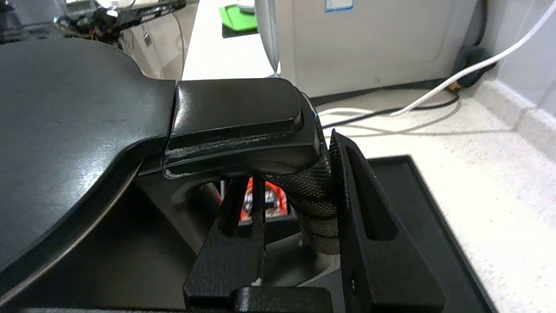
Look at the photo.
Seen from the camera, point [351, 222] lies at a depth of 86 mm.
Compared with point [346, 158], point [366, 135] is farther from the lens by 399 mm.
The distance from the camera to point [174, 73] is 1543 mm.
